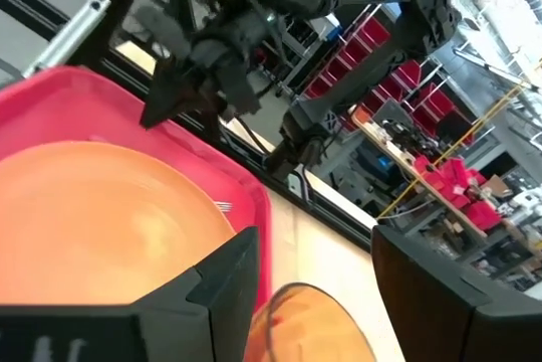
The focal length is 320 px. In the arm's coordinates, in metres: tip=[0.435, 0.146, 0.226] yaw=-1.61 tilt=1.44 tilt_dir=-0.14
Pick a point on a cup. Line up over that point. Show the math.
Cup: pixel (307, 322)
Spot straight below the gripper: below the image
Offset right in the image ≈ 0.075 m
Offset up in the image ≈ 0.056 m
Image right, in the arm's axes = (cos(yaw), sin(yaw)) = (cos(-1.61), sin(-1.61)) = (-0.039, -0.999)
Image up, in the arm's axes = (-sin(yaw), cos(yaw)) = (0.999, -0.039)
Move = offset right × image right + offset up × image up = 0.075 × (-0.039, -0.999) + 0.056 × (0.999, -0.039) = (0.053, -0.077) m
Target = tip + move = (0.435, 0.146) + (0.053, -0.077) = (0.488, 0.069) m
Length of the move = √(0.053² + (-0.077)²) = 0.093 m
Lined up already (within 0.02 m)? 0.093 ≥ 0.02, so no
